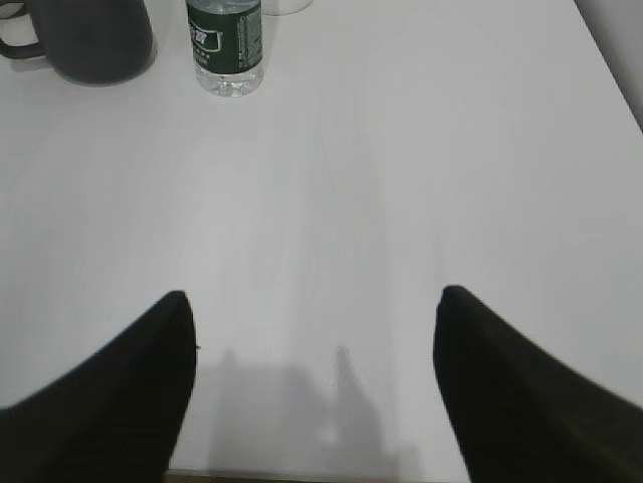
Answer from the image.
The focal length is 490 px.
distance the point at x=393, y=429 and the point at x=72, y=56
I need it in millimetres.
349
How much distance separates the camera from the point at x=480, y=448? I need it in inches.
3.8
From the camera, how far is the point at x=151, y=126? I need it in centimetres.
38.4
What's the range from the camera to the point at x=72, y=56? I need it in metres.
0.380
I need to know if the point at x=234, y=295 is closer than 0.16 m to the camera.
No.
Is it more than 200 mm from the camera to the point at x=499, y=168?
Yes.
